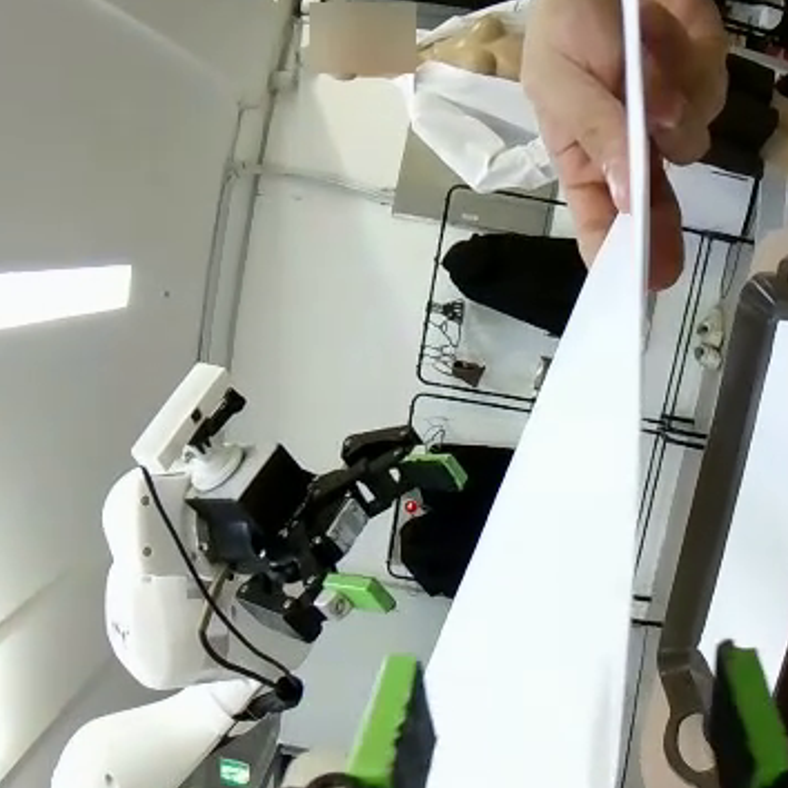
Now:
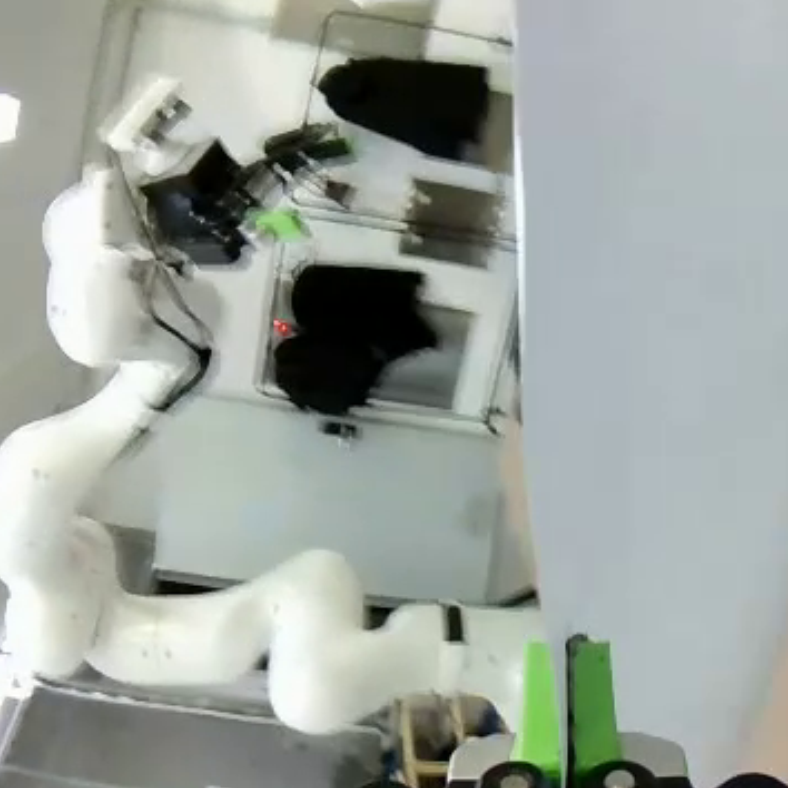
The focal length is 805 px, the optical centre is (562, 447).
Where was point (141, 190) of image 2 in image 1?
[187, 504]
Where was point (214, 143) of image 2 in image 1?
[278, 449]
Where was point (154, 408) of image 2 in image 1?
[235, 717]
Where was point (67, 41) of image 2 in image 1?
[184, 208]
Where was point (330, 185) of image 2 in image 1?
[458, 365]
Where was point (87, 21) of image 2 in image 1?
[205, 188]
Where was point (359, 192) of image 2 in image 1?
[487, 372]
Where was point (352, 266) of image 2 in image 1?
[480, 446]
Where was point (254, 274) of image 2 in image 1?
hidden
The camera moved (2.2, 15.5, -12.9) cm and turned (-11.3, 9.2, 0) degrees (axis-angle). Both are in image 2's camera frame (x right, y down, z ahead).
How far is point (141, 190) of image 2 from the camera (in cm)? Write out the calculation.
In image 1: (187, 504)
Lens distortion: too large to triangulate
Estimated depth: about 57.1 cm
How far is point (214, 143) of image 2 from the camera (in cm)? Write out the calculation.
In image 1: (278, 449)
Lens distortion: too large to triangulate
Estimated depth: about 57.4 cm
